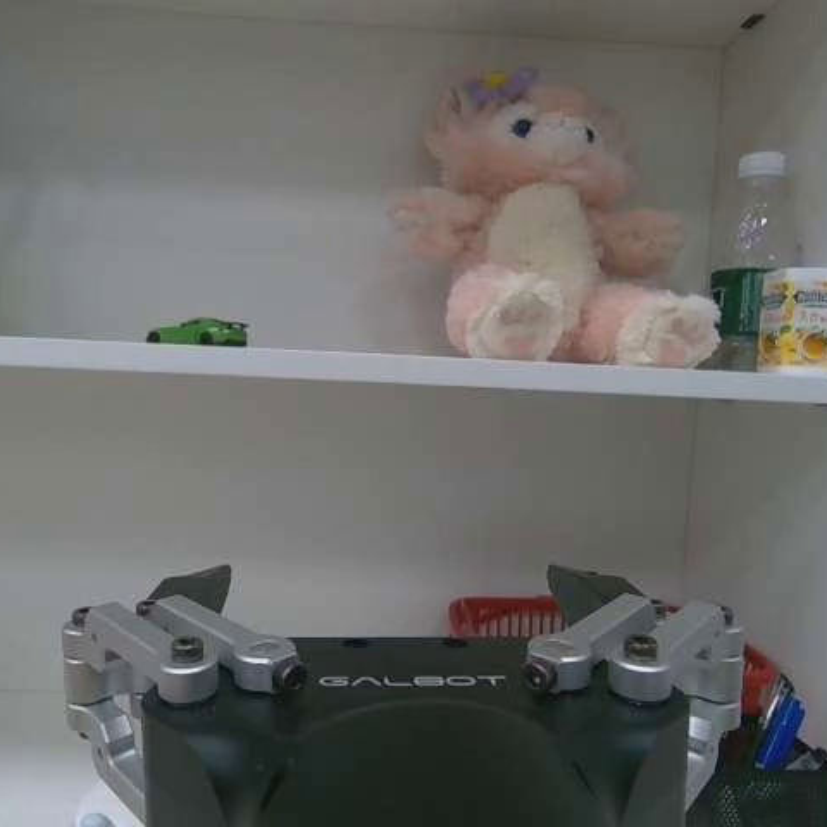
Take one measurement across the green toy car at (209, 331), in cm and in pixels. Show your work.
Actual size ~ 7.5 cm
Edge pixels: (152, 329), (247, 333)
Apparent size = sqrt((247 - 152)**2 + (333 - 329)**2) = 95 px
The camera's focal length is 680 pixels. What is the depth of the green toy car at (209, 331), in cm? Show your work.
Depth = focal length * actual size / apparent size = 680 * 7.5 / 95 = 53.7 cm
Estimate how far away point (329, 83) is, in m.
0.649
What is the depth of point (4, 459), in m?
0.664
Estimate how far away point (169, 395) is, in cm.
66.6
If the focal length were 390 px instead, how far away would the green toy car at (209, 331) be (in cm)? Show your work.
Depth = focal length * actual size / apparent size = 390 * 7.5 / 95 = 30.8 cm
